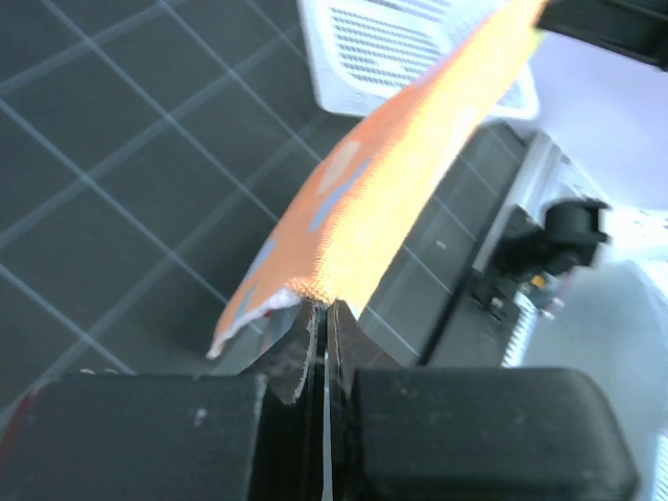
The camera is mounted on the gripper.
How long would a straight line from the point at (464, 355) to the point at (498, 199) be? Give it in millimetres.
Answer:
271 millimetres
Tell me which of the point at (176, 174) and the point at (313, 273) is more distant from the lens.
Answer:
the point at (176, 174)
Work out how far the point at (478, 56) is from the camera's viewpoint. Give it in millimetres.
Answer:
215 millimetres
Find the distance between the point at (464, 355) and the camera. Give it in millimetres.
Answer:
540 millimetres
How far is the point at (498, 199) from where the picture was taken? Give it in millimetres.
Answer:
665 millimetres
